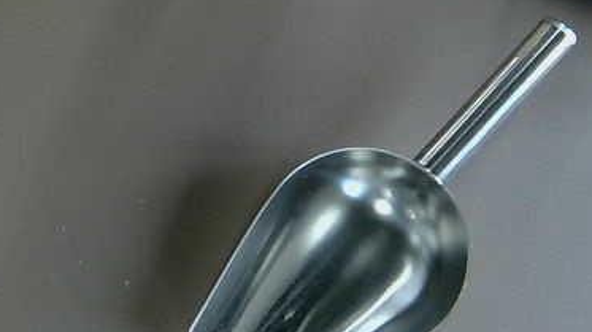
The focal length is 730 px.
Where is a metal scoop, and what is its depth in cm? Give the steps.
Location: (349, 266)
Opposite edges: (338, 151), (464, 278)
Span in pixels = √((464 − 338)² + (278 − 151)²) = 179 px
True span ≈ 8.1 cm
Depth = focal length × true span ÷ span in pixels = 730 × 8.1 ÷ 179 = 33.0 cm
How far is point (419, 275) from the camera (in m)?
0.350
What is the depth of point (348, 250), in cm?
36.2
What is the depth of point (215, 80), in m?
0.396
